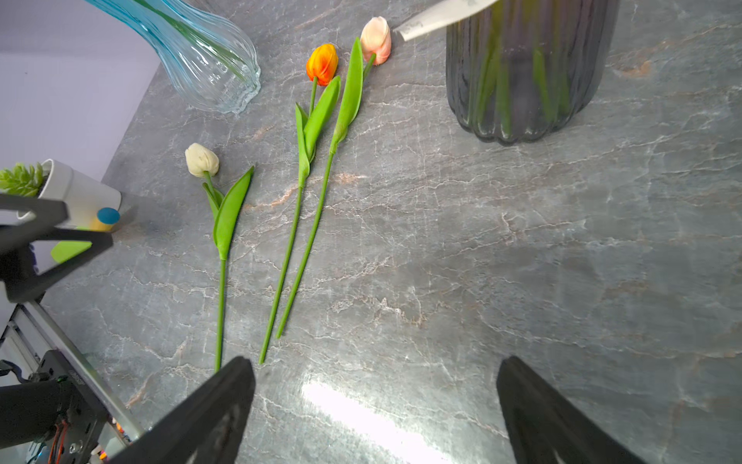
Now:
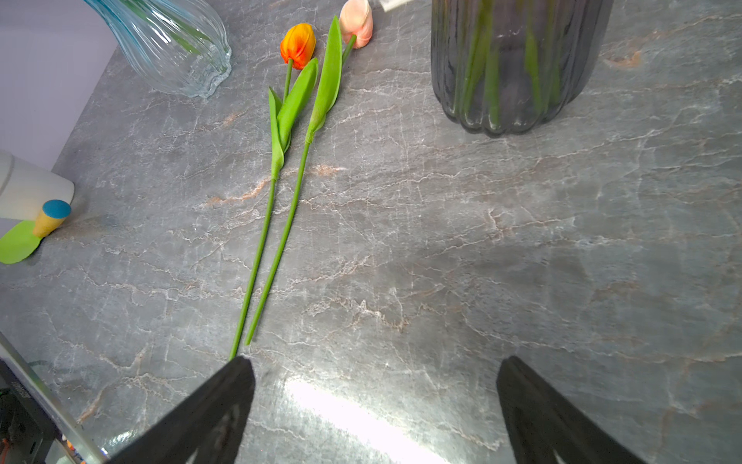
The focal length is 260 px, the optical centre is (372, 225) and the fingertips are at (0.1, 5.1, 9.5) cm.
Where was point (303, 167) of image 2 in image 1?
[327, 176]
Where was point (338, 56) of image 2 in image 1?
[360, 73]
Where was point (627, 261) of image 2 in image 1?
[637, 261]
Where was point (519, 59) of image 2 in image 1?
[528, 71]
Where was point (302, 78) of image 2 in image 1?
[326, 94]
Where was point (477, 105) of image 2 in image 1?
[490, 116]
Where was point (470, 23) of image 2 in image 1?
[482, 40]
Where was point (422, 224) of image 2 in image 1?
[439, 228]
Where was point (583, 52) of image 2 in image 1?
[589, 66]
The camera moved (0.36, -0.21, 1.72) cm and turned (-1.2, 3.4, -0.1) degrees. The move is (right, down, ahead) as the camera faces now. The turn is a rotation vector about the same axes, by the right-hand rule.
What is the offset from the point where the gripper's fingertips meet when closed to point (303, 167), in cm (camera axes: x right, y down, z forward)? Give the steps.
Same point in image 1: (327, 176)
Lens distortion: small
With the camera's turn undone = (327, 176) rotated by (1.2, -3.4, 0.1) degrees = (311, 170)
Disparity in x = 311 - 303 = 8 px, too small to triangulate
Depth ~ 24.8 cm
Right of the camera ~ -6.6 cm
Down from the camera ~ -5.1 cm
From the fingertips = (right, down, depth) - fingertips = (-6.6, -5.1, 24.8) - (0.1, 5.1, 9.5) = (-6.7, -10.2, 15.3) cm
Is that point where the fingertips would close? no
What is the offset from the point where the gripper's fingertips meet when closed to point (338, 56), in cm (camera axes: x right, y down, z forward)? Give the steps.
Same point in image 1: (360, 73)
Lens distortion: small
With the camera's turn undone = (360, 73) rotated by (1.2, -3.4, 0.1) degrees = (345, 65)
Disparity in y = 65 - 56 = 9 px, too small to triangulate
Depth ~ 25.3 cm
Right of the camera ~ -3.3 cm
Down from the camera ~ -15.4 cm
From the fingertips = (right, down, depth) - fingertips = (-3.3, -15.4, 25.3) - (0.1, 5.1, 9.5) = (-3.4, -20.5, 15.8) cm
Is that point where the fingertips would close? no
